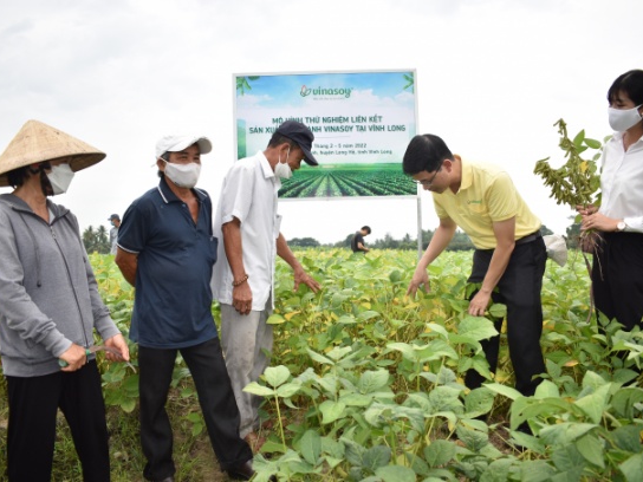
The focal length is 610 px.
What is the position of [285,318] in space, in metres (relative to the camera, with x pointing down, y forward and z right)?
(0.43, 3.35, -0.20)

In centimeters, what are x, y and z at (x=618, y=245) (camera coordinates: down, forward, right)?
(2, 293, 144)

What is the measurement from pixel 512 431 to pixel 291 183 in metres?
4.23

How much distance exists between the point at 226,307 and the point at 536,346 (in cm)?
159

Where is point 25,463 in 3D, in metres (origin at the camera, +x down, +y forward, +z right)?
(0.84, 2.32, -1.12)

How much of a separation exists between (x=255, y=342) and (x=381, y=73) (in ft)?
11.5

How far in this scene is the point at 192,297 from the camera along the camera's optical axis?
2.75 meters

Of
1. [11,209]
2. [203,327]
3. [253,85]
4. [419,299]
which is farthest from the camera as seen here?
[253,85]

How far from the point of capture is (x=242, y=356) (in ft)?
9.90

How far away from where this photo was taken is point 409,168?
9.40ft

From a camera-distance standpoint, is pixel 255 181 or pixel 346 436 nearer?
pixel 346 436

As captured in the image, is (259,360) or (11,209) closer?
(11,209)

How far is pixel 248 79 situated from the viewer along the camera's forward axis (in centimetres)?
571

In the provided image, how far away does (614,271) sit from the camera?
2983 millimetres

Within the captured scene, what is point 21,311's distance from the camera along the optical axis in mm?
2157

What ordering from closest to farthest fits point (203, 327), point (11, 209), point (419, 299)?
point (11, 209), point (203, 327), point (419, 299)

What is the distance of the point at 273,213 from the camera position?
10.4ft

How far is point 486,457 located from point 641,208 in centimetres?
176

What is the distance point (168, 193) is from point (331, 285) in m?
1.39

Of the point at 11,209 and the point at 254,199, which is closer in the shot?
the point at 11,209

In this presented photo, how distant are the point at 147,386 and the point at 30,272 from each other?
2.74ft

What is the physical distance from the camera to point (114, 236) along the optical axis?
1292cm

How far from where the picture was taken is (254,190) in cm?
303
